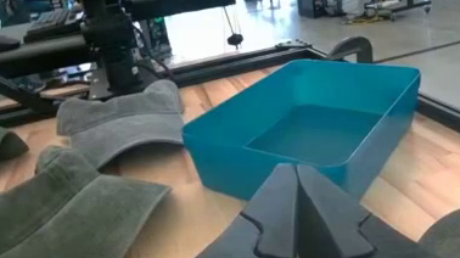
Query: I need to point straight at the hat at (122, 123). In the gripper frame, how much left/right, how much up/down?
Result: left 18.5 centimeters, then down 13.2 centimeters
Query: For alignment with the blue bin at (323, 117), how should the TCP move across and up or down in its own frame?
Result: right 7.9 centimeters, then down 14.2 centimeters
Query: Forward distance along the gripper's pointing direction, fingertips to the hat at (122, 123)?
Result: about 37.2 centimeters
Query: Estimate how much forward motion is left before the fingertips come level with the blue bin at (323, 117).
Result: about 41.9 centimeters
